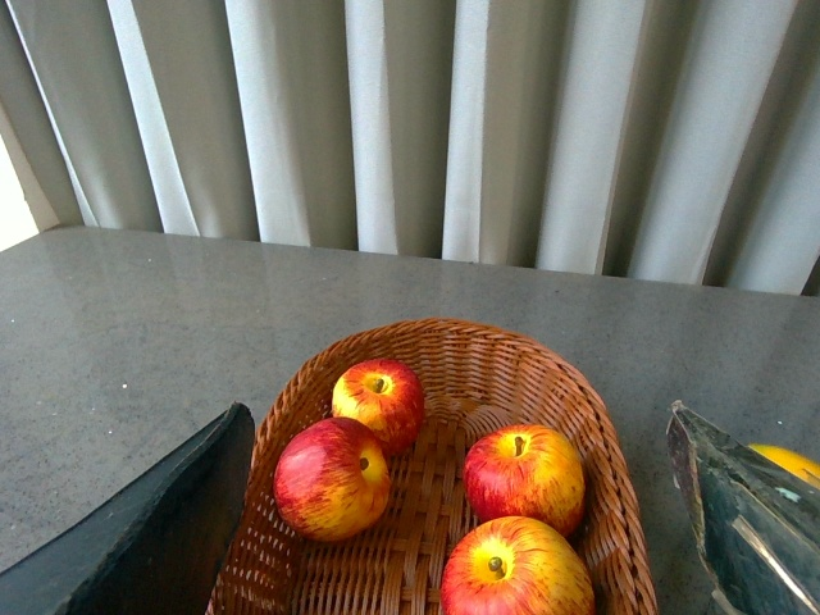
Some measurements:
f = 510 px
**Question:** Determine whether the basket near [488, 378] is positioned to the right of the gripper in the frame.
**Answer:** Yes.

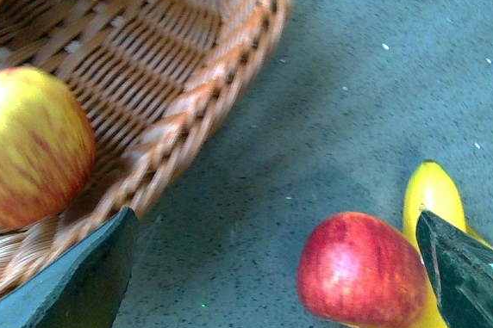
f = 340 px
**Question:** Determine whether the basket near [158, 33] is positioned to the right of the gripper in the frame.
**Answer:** No.

